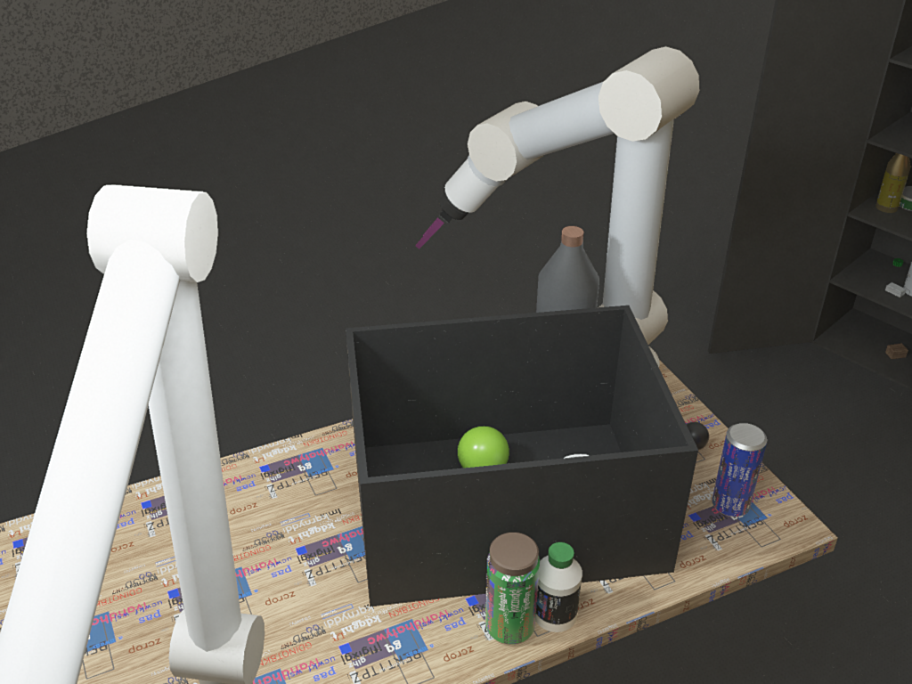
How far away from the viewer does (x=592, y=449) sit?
152.5 centimetres

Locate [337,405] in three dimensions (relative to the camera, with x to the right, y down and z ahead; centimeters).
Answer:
(-32.2, 17.2, 276.6)

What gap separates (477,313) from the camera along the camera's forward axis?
3.11 meters

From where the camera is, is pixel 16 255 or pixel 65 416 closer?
pixel 65 416

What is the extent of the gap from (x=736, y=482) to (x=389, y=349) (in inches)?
19.90

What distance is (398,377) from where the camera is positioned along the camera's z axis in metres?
1.45

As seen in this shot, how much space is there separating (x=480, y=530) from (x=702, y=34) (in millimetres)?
4239

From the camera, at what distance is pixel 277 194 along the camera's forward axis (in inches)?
145.04

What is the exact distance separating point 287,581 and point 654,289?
2.12 m

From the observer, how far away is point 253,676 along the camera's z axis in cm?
104.9

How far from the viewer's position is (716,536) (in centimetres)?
139.3

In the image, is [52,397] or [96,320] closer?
[96,320]

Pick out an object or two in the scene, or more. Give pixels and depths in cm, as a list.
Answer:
- jar (512,588): 118.3 cm

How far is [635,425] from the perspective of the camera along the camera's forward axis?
1432 mm

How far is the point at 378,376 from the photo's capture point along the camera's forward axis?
1448 mm

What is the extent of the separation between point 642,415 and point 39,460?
5.870 ft

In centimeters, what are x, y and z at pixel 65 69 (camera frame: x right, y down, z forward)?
(-152.3, -106.4, 398.7)

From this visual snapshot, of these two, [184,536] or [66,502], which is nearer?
[66,502]
